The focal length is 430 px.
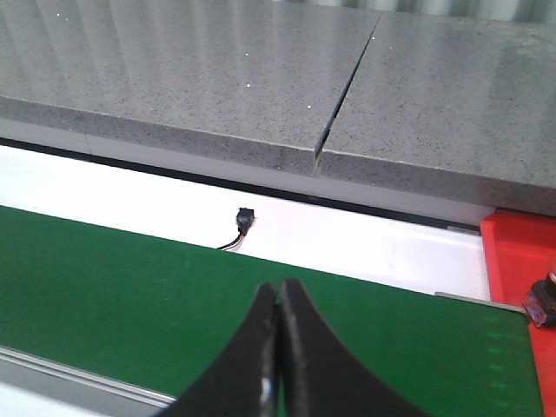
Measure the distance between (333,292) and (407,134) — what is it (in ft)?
0.867

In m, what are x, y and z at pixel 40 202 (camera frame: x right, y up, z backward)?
(-0.325, -0.006, -0.597)

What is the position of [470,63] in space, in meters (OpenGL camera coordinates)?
(0.333, 0.230, -0.736)

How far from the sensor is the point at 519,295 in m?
0.466

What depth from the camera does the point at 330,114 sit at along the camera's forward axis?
596 millimetres

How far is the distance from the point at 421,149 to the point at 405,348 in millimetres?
265

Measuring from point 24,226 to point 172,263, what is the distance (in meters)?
0.178

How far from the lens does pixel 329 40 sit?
0.825m

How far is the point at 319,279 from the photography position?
39.8 centimetres

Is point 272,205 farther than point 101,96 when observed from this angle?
No

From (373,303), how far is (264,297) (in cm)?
29.7

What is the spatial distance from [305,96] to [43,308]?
0.436 meters

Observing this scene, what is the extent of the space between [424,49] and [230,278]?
611mm

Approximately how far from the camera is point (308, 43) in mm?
816

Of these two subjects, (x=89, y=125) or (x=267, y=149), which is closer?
(x=267, y=149)

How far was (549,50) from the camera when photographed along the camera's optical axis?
78.6 centimetres

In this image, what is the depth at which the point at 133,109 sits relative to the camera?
605 mm

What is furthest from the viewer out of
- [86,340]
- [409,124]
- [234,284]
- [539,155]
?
[409,124]

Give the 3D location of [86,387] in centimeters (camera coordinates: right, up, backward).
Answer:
(-15.0, -15.0, -34.4)

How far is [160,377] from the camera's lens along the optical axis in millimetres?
328

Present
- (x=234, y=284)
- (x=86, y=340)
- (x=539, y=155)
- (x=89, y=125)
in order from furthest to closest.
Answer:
(x=89, y=125) > (x=539, y=155) > (x=234, y=284) > (x=86, y=340)

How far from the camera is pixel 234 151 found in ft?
1.848

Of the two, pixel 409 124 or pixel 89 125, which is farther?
pixel 89 125
